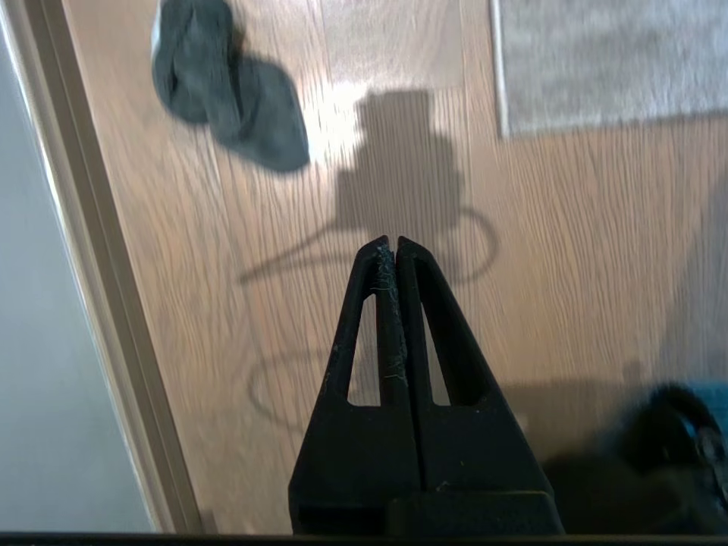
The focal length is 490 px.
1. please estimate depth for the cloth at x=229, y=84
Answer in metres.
Its depth is about 0.419 m.
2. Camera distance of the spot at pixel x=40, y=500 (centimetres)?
Its depth is about 38.2 cm.
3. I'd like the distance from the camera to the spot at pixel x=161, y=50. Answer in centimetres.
Close to 41.1 cm.
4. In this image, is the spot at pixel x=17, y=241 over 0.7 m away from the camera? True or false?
False.
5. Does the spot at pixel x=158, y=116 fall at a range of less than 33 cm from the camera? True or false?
False.
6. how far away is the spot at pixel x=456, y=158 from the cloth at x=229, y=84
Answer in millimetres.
Roughly 226 mm.
